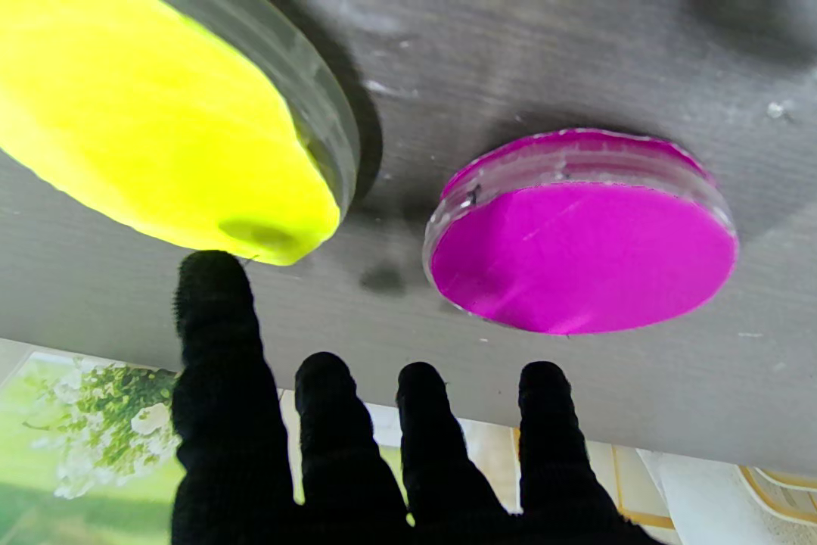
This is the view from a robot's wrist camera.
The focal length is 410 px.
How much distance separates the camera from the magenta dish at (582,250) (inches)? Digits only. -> 4.4
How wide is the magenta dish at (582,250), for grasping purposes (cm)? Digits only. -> 7.7
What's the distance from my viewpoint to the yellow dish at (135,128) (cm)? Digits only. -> 8.9
